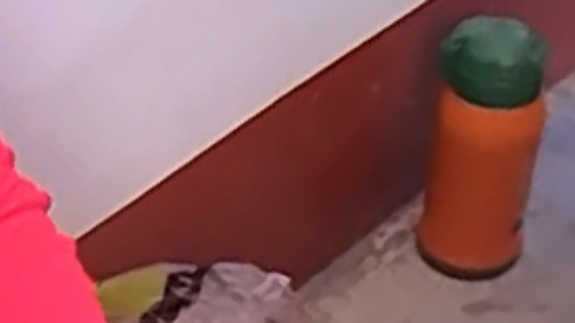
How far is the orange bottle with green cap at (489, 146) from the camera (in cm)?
88.3
